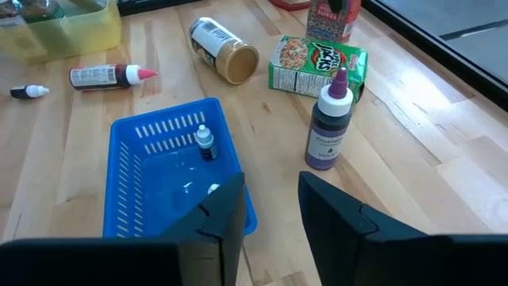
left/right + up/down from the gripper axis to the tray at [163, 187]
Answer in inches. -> 4.2 inches left; 3.5 inches down
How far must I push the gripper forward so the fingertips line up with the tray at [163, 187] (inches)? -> 5.7 inches
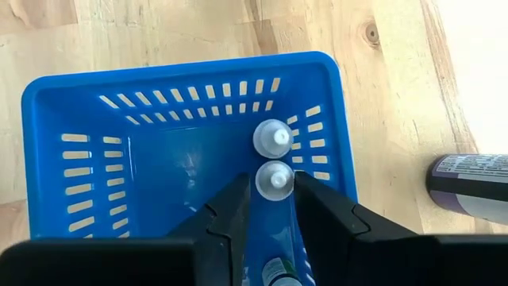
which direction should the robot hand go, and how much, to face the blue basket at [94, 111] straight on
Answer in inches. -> 3.0 inches left; 1.2 inches up
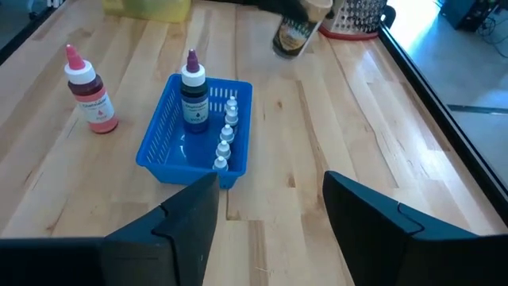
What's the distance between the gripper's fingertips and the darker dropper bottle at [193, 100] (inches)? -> 9.2 inches
